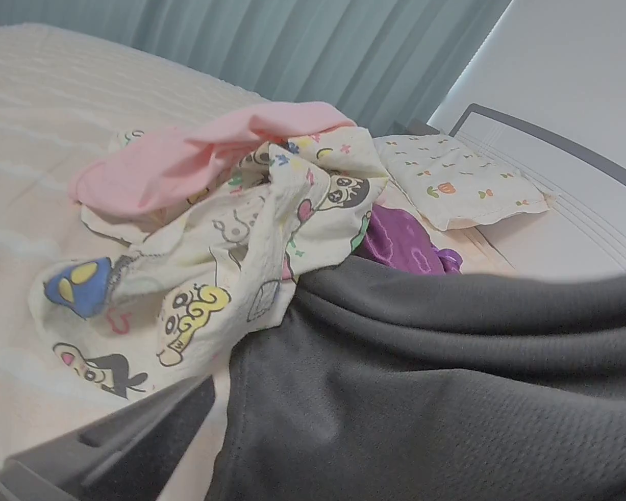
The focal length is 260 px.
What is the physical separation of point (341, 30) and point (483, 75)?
29.59 inches

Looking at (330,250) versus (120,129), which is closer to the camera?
(330,250)

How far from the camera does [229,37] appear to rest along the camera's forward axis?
1.059 m

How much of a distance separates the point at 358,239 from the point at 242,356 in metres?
0.112

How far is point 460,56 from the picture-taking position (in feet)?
3.763

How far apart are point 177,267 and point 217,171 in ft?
0.229

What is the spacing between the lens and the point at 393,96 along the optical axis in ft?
4.345

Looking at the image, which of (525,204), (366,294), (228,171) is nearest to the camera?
(366,294)

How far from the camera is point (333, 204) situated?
17.6 cm

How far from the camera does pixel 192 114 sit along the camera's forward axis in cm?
44.6

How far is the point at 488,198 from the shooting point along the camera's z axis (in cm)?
61.6

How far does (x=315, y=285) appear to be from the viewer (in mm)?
168

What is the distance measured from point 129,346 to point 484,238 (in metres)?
0.951

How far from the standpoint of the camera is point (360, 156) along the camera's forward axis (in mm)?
181

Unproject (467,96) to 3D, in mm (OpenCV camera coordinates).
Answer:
(775, -787, 1095)

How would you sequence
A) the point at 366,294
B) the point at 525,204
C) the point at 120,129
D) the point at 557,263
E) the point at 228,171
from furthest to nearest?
the point at 525,204
the point at 557,263
the point at 120,129
the point at 228,171
the point at 366,294

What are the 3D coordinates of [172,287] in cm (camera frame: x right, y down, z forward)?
(-7.4, 1.9, 13.1)

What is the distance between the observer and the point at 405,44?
3.691 feet

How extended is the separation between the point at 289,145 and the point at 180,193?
0.082m

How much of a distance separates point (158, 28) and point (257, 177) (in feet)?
4.993

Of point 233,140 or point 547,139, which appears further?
point 547,139

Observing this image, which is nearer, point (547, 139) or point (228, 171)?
point (228, 171)

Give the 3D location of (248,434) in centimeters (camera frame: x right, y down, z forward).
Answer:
(-3.4, 9.3, 11.6)
